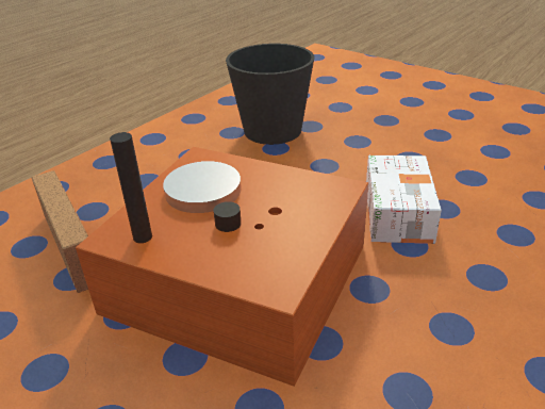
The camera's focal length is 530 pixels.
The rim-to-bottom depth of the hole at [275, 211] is 0.5 centimetres.
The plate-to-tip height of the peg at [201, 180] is 0.8 centimetres.
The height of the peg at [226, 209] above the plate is 1.1 centimetres.
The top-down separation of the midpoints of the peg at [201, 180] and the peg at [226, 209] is 4.2 centimetres.
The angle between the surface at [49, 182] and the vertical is 90 deg.
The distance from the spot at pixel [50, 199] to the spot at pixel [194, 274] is 15.5 centimetres.
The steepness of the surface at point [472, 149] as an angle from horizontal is 0 deg.
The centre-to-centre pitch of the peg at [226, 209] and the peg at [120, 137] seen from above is 5.1 centimetres.
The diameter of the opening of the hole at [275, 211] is 0.9 centimetres.
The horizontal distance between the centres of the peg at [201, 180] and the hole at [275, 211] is 5.4 centimetres.
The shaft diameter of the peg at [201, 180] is 5.0 centimetres.
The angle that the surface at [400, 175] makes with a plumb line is 90 deg.
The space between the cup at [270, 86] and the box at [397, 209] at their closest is 9.8 centimetres.
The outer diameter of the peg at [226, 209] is 1.6 centimetres.
